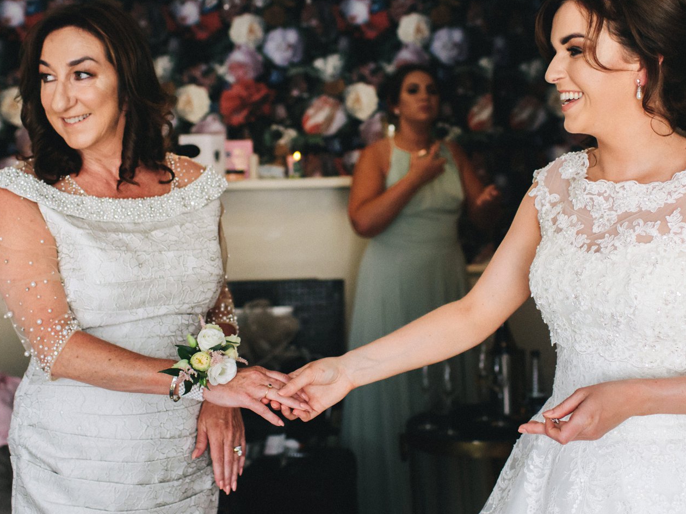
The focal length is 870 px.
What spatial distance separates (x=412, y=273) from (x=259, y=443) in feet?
3.65

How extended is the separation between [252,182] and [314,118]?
1.76ft

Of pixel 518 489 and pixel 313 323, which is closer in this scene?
pixel 518 489

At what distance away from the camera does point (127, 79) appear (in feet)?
6.37

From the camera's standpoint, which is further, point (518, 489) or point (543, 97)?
point (543, 97)

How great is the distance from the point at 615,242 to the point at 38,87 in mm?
1261

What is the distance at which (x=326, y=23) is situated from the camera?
15.1 ft

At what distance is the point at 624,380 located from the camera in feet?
4.89

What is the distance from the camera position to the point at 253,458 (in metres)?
3.04

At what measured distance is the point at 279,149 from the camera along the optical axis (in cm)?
464

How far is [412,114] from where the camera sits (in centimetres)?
402

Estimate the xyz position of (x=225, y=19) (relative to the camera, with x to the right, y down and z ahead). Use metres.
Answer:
(-0.62, -1.26, 4.61)

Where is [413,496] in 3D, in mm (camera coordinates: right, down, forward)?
(288, 982, 3594)

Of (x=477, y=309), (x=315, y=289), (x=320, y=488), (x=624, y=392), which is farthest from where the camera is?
(x=315, y=289)

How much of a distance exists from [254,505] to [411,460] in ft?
3.32

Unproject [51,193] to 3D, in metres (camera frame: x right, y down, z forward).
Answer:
(-0.61, -0.13, 1.86)

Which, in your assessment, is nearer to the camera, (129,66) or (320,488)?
(129,66)

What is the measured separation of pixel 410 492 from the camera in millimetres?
3833

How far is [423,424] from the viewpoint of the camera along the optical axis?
318cm

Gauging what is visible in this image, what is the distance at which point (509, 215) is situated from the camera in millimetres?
4679

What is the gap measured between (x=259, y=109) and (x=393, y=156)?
0.96 m

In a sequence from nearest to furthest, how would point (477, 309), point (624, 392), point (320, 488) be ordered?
point (624, 392), point (477, 309), point (320, 488)

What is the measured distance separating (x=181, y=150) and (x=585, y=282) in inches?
52.1
